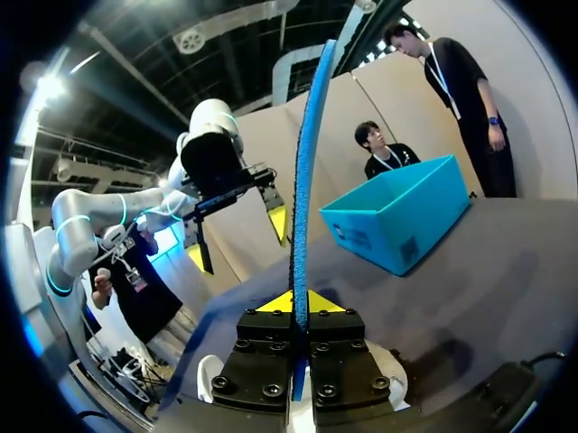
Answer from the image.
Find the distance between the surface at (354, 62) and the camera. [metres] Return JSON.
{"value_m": 4.0}
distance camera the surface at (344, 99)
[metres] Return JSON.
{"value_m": 1.6}
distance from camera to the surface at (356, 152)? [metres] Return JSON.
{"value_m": 1.7}
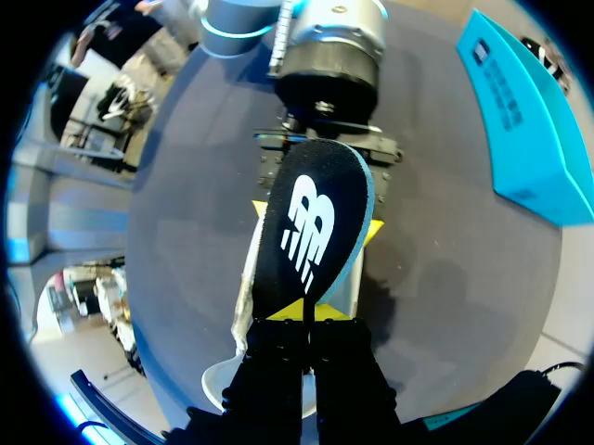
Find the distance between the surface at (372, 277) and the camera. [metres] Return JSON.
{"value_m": 0.2}
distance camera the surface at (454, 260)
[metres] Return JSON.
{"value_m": 0.2}
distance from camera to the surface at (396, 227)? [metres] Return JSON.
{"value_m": 0.2}
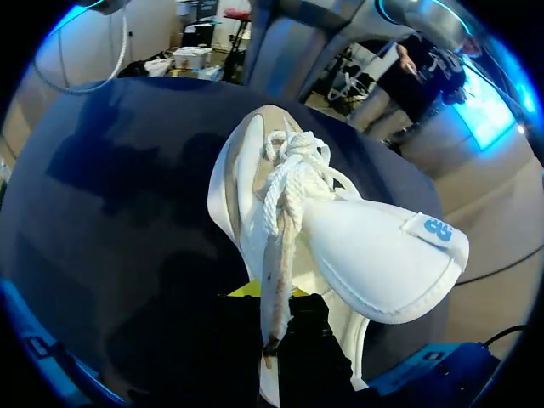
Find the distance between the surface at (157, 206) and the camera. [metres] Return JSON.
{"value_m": 0.2}
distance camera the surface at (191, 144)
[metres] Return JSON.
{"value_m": 0.3}
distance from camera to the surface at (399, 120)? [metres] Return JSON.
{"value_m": 0.8}
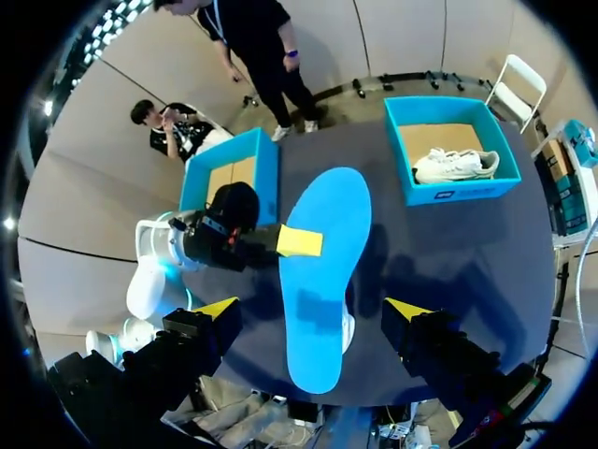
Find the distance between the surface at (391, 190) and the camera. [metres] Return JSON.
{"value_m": 0.5}
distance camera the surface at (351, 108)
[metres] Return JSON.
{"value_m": 1.5}
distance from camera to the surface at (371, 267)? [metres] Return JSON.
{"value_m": 0.5}
